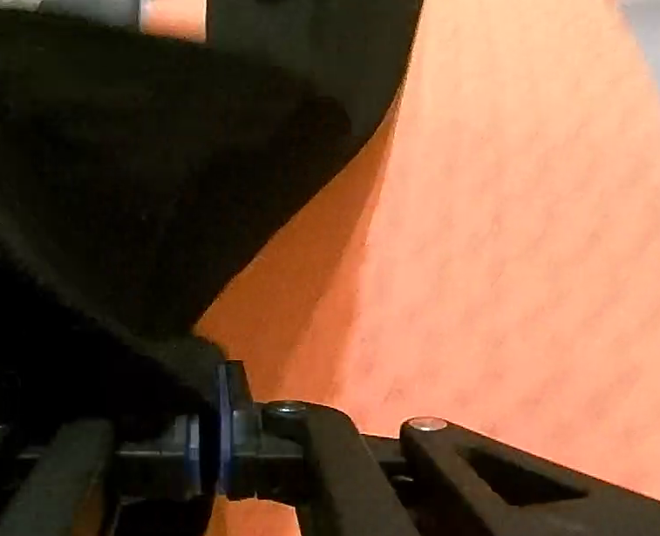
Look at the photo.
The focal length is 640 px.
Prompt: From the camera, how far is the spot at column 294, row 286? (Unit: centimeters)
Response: Around 34.9 cm

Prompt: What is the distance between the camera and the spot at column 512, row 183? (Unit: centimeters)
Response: Around 37.0 cm

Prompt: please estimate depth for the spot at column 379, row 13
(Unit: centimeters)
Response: Around 57.3 cm

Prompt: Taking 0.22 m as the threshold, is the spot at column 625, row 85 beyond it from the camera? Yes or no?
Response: Yes

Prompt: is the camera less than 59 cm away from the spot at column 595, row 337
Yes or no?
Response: Yes

